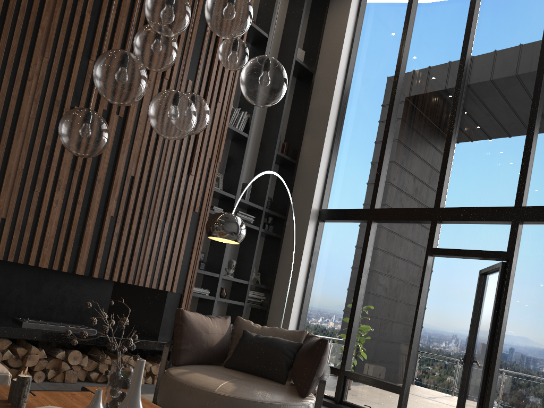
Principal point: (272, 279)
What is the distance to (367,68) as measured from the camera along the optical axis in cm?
646

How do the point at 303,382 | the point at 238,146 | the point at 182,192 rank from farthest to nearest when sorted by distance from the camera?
the point at 238,146 → the point at 182,192 → the point at 303,382

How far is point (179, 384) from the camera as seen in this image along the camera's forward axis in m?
3.56

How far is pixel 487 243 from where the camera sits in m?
4.90

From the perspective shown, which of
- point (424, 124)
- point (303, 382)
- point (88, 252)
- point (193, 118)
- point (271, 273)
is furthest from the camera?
point (271, 273)

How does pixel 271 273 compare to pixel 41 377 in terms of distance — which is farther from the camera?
pixel 271 273

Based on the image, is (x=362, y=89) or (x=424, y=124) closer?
(x=424, y=124)

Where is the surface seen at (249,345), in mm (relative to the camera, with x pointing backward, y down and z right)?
(-4331, 613, -210)

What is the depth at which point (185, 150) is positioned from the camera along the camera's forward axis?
518cm

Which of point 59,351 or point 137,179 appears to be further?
point 137,179

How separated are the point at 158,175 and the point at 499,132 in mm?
3701

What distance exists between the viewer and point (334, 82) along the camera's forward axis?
6.48 meters

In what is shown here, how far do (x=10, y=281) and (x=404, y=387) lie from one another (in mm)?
4196

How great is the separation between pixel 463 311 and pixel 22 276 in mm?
21131

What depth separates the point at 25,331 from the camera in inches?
158

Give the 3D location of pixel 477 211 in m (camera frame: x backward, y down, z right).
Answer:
(-4.93, -0.72, 2.18)

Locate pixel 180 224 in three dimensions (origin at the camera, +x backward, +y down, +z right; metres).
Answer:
(-5.20, -0.61, -1.03)

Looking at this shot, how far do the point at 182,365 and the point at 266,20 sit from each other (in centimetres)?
472

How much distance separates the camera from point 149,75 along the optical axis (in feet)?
15.6

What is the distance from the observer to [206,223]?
3.59 m

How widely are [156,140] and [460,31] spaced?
3839 millimetres

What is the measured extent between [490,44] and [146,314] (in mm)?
4940

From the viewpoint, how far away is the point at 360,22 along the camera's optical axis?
666cm
